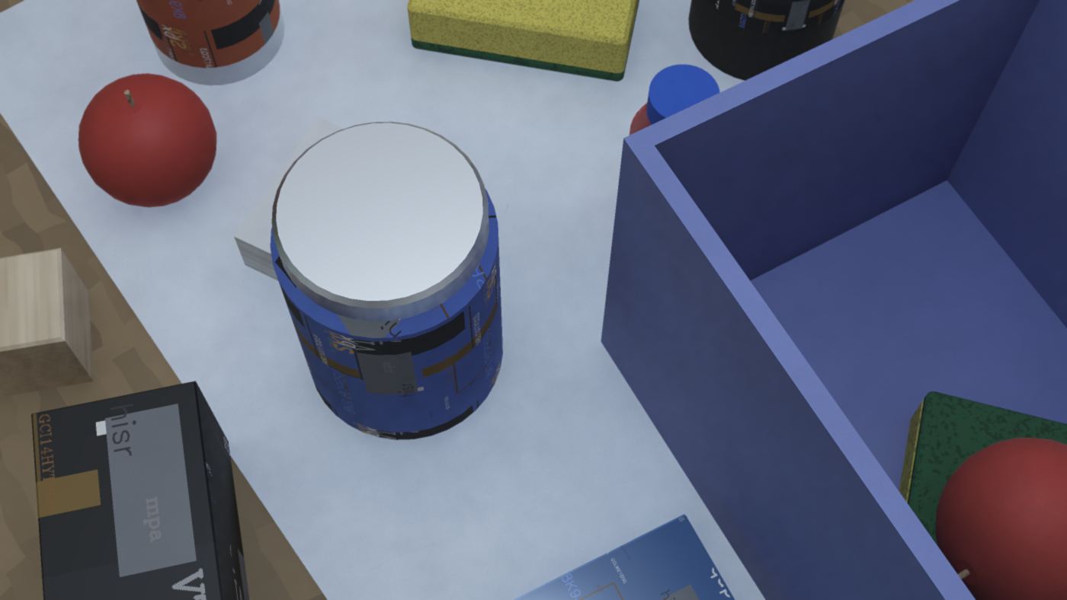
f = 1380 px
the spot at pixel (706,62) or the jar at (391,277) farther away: the spot at pixel (706,62)
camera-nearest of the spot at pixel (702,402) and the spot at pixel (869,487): the spot at pixel (869,487)
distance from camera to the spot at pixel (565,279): 26 inches
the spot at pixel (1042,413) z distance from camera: 24 inches
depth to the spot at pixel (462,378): 23 inches
